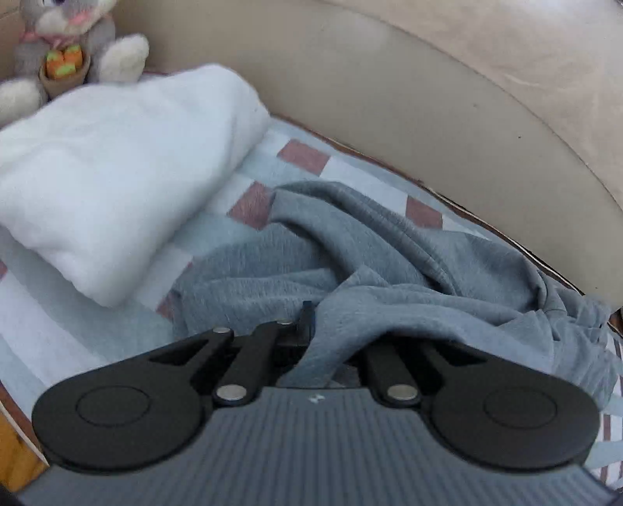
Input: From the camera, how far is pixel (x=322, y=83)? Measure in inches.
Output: I'd estimate 15.4 inches.
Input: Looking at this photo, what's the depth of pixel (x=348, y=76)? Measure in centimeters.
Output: The camera is 37.3 centimeters from pixel (x=348, y=76).
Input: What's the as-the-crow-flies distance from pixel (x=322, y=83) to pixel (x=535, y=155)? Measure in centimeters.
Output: I get 37.4 centimeters.
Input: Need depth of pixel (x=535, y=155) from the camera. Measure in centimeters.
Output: Approximately 36.3 centimeters.
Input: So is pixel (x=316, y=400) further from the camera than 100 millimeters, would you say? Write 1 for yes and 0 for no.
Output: 0
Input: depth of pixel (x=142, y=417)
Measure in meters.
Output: It's about 0.047 meters away.
